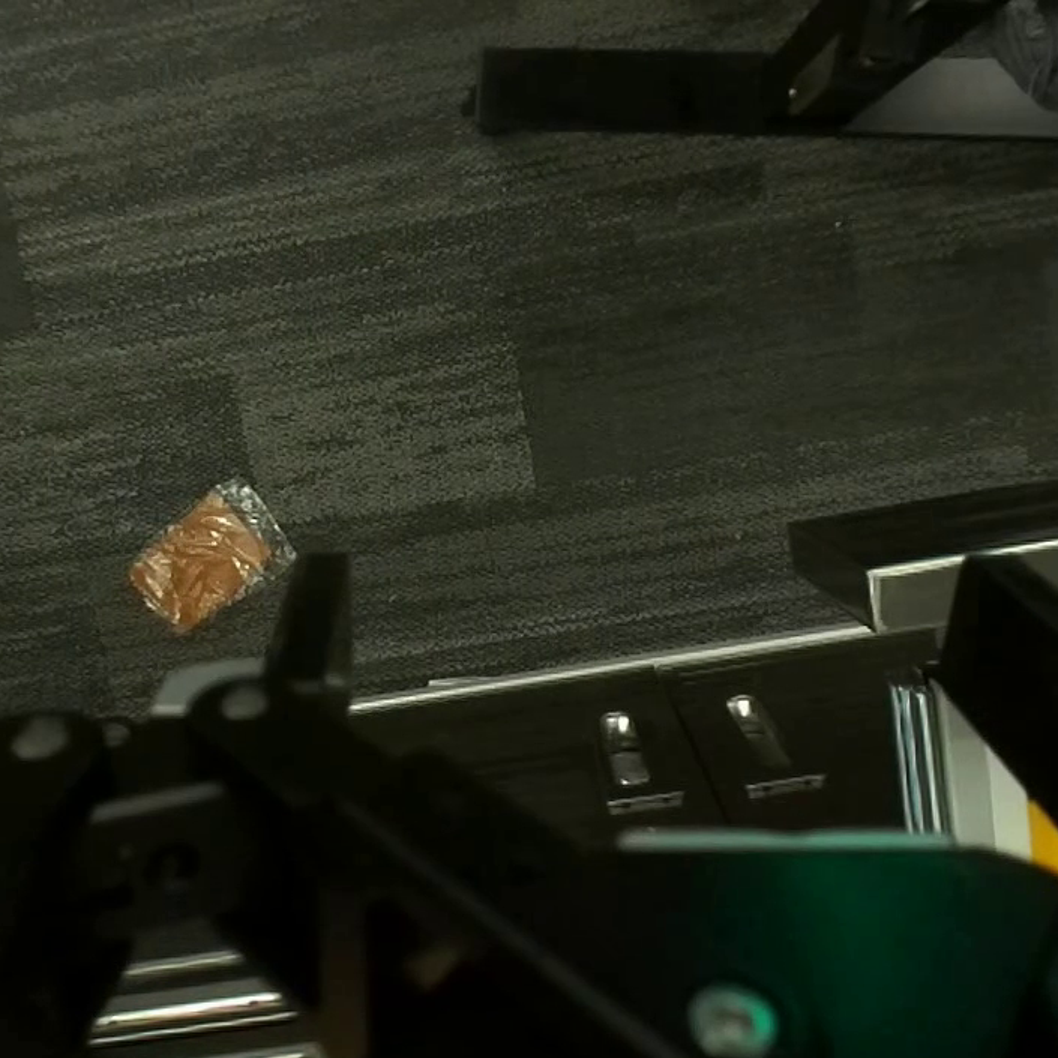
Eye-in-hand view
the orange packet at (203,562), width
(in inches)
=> 4.5 inches
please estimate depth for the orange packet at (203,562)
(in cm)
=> 124.6 centimetres
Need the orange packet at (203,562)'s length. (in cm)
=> 18.4 centimetres
